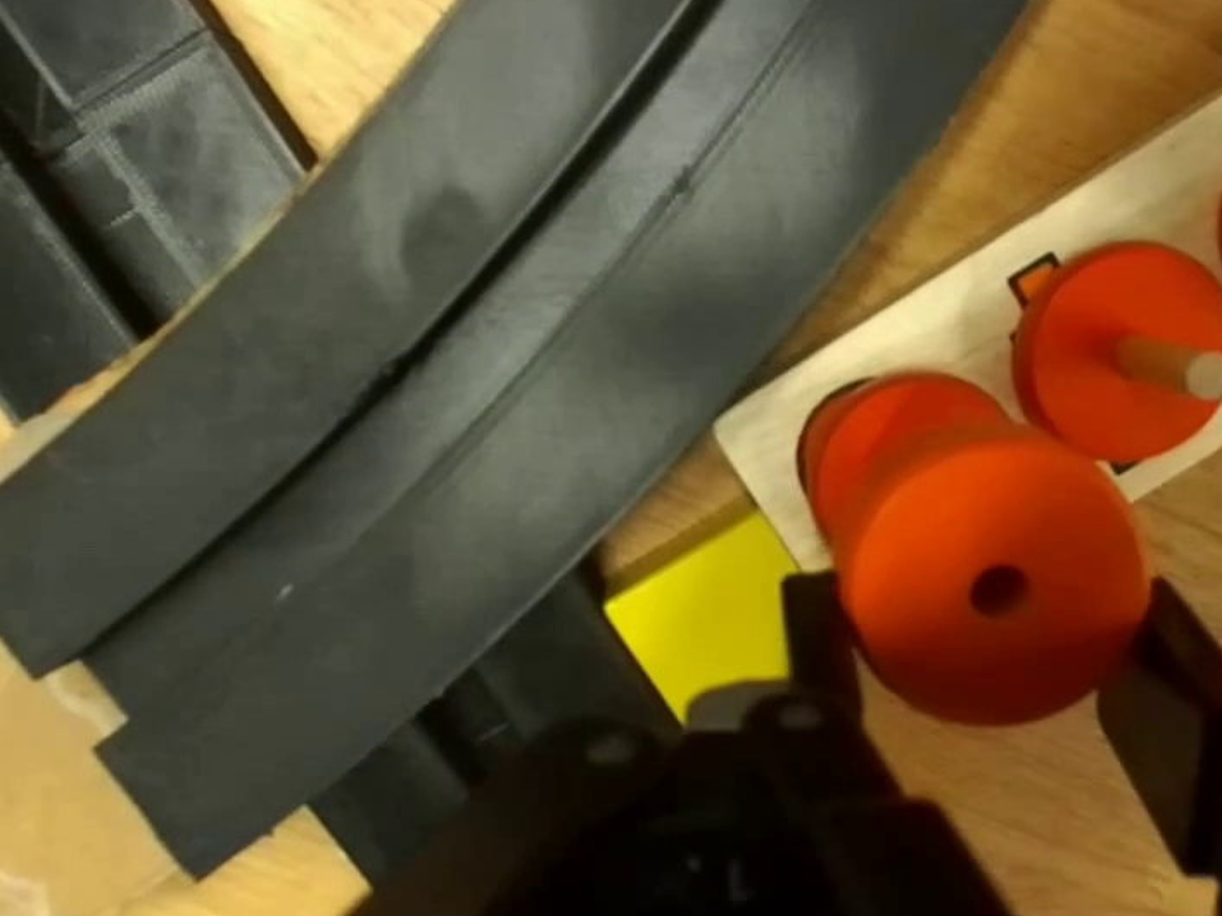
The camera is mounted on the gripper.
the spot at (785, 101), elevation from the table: 4.6 centimeters
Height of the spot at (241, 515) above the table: 4.5 centimeters
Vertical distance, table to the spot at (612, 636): 1.6 centimeters
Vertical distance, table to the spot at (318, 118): 0.0 centimeters
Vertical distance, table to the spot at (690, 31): 4.2 centimeters
